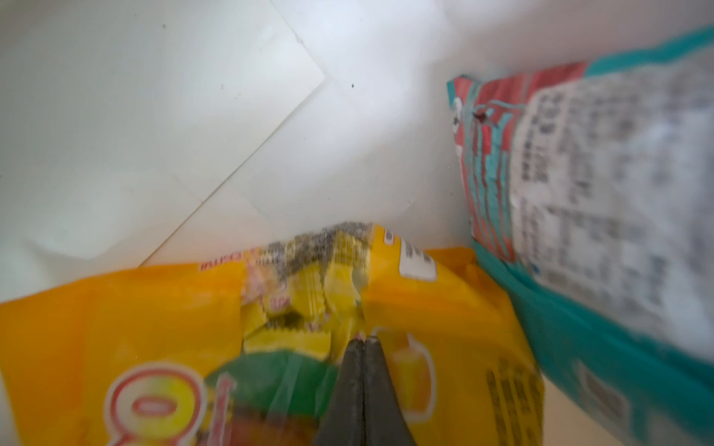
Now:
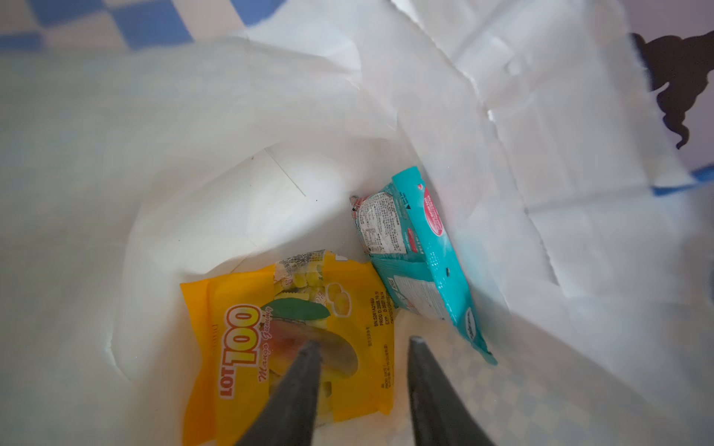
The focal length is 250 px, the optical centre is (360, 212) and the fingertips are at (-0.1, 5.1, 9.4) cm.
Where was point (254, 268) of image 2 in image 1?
[197, 255]
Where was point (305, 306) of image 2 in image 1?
[320, 378]
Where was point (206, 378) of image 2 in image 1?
out of view
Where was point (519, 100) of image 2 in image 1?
out of view
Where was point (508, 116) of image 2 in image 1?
out of view
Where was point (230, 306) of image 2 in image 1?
[127, 368]
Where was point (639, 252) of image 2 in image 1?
out of view
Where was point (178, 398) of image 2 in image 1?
out of view
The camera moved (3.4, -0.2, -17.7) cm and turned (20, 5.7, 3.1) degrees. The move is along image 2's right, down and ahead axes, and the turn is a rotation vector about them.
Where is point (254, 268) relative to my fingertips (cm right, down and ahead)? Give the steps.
In image 1: (197, 255)
Lens distortion: small
Corrected for the turn = (197, 255) rotated by (-20, -5.7, -3.1) degrees = (136, 376)
Disparity in x = 136 - 254 = -118 px
Pixels from centre = 136 - 360 = -224 px
Depth = (focal length · move right - pixels from centre · move ahead) / disparity = (250 · 3.4 - (-224) · (-17.7)) / (-118) = (850 - 3964.8) / (-118) = -3114.8 / (-118) = 26.4 cm
Right of the camera ≈ -11.3 cm
Down from the camera ≈ 5.6 cm
From the fingertips = (right, down, depth) - fingertips = (-11.3, 5.6, 26.4) - (-0.1, 5.1, 9.4) = (-11.2, 0.5, 17.0) cm
Between the fingers? no
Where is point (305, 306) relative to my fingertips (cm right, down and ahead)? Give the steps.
In image 1: (320, 378)
Lens distortion: small
Corrected for the turn = (320, 378) rotated by (-20, -5.7, -3.1) degrees = (288, 563)
Disparity in y = 563 - 306 = 257 px
Pixels from centre = 563 - 212 = 351 px
Depth = (focal length · move down - pixels from centre · move ahead) / disparity = (250 · (-0.2) - 351 · (-17.7)) / 257 = (-50 - (-6212.7)) / 257 = 6162.7 / 257 = 24.0 cm
Right of the camera ≈ -5.3 cm
Down from the camera ≈ 8.5 cm
From the fingertips = (right, down, depth) - fingertips = (-5.3, 8.5, 24.0) - (-0.1, 5.1, 9.4) = (-5.2, 3.4, 14.6) cm
Between the fingers? no
